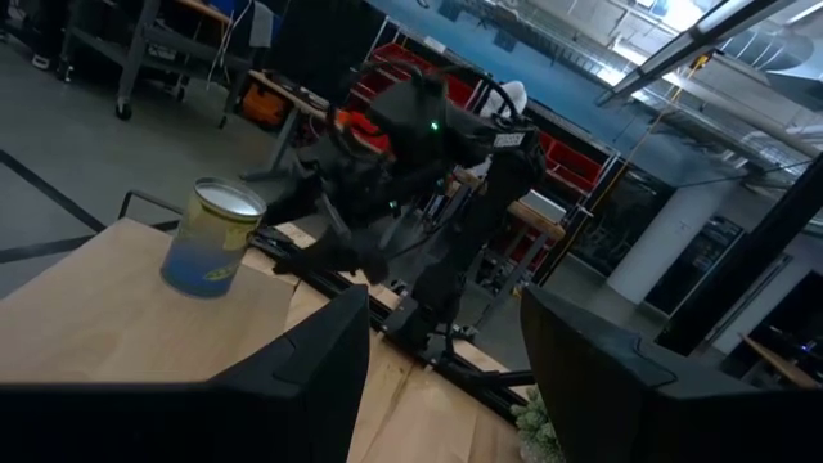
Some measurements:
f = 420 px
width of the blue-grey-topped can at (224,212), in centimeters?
6.0
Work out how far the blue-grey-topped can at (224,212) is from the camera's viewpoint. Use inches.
14.8
